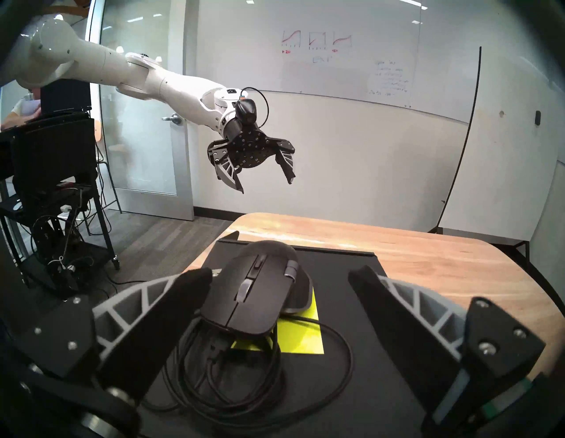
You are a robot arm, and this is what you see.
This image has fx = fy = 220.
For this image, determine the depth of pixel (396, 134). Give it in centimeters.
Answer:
170.5 cm
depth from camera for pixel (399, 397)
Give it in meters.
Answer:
0.118 m
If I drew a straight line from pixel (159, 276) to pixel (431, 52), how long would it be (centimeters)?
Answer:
268.4 cm
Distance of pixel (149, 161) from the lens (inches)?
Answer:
80.0 in
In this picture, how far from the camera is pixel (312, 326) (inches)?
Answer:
6.8 in
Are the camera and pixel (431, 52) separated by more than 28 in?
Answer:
Yes
